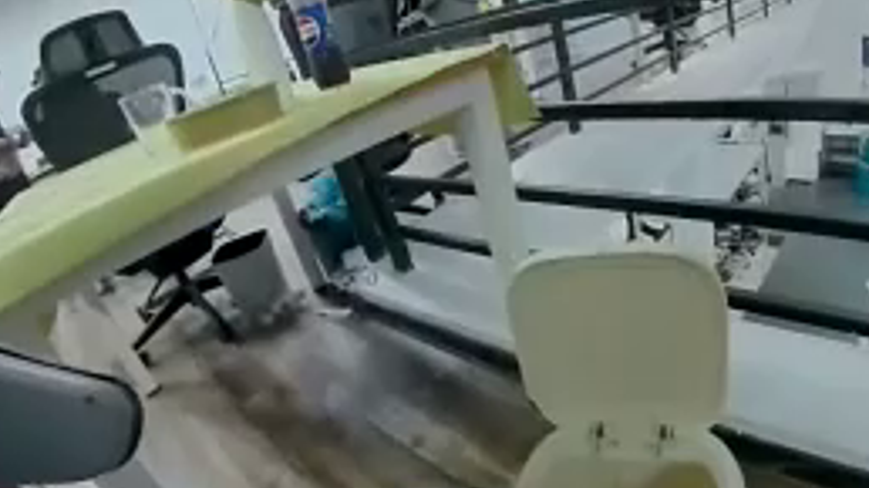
The camera depth at the upright lid is 17.0 inches.
The width across the upright lid works out to 7.0 inches.
